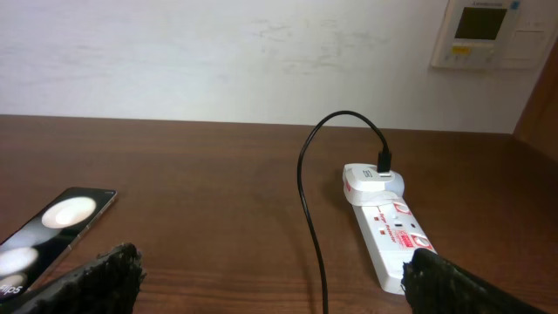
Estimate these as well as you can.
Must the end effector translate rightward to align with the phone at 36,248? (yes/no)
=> No
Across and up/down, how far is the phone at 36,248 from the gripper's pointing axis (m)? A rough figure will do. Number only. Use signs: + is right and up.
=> -0.26, -0.14
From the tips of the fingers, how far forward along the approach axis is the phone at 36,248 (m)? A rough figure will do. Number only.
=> 0.16
